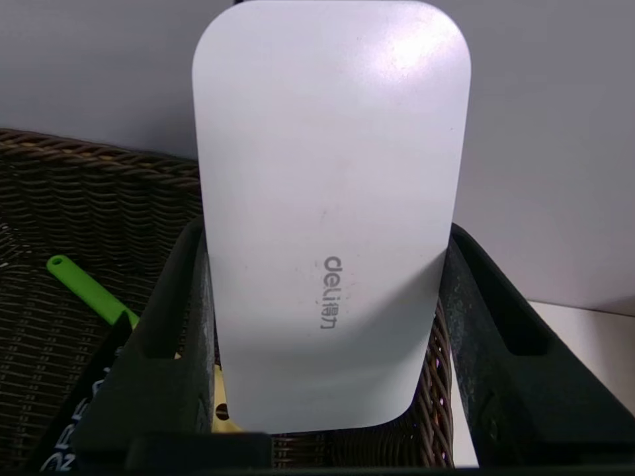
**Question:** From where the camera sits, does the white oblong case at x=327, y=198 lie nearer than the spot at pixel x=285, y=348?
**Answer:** Yes.

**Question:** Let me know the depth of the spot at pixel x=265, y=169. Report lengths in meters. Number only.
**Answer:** 0.111

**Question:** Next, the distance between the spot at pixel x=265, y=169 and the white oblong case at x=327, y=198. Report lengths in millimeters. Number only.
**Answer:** 18

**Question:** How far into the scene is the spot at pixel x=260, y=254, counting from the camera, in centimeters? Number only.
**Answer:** 12.2

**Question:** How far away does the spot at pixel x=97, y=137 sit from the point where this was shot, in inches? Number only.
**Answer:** 8.9

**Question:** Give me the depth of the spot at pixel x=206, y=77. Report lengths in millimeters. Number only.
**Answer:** 101

